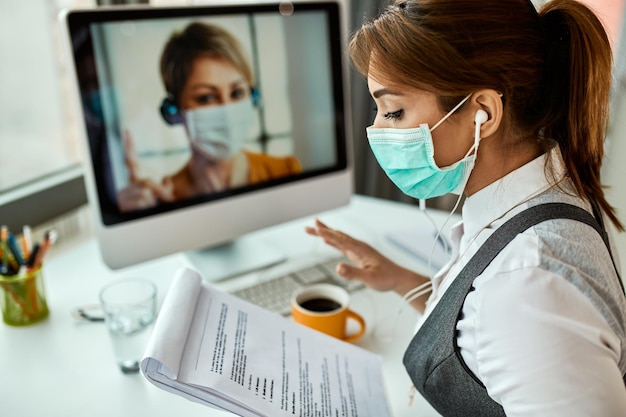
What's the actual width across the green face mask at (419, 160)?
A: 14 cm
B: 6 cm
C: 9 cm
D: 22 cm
A

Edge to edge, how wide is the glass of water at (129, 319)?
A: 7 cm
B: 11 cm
A

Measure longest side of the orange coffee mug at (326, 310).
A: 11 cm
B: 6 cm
A

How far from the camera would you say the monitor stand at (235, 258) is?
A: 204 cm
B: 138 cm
B

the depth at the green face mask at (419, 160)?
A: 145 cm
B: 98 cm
B

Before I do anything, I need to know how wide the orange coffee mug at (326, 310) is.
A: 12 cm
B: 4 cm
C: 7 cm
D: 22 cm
C

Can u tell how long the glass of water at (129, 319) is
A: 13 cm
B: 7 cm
A

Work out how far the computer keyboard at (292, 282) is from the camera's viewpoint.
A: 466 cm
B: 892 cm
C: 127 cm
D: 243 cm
C

